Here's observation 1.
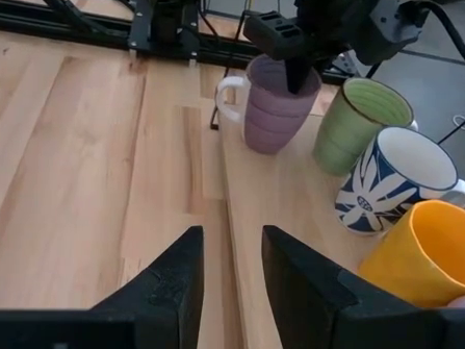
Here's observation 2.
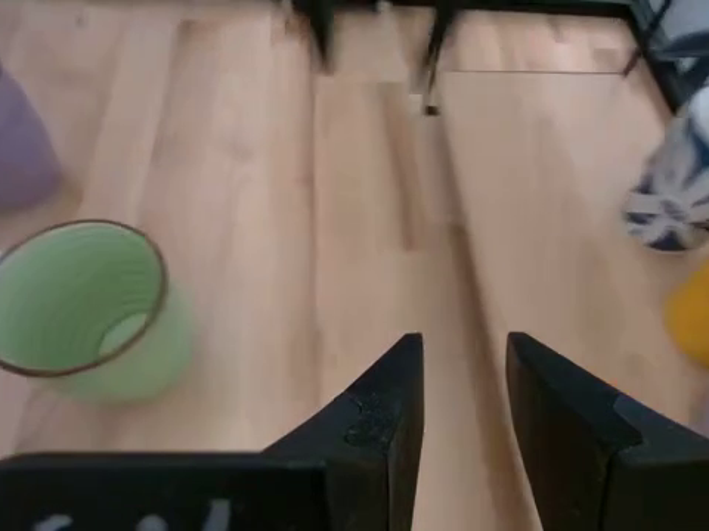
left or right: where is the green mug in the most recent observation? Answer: left
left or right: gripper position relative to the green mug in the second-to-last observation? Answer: left
